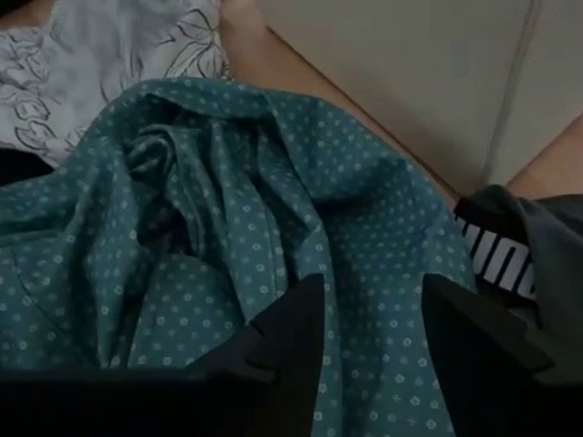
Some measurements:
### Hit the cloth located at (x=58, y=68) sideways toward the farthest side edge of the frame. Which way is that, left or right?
right

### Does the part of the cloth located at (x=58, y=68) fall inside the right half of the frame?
no

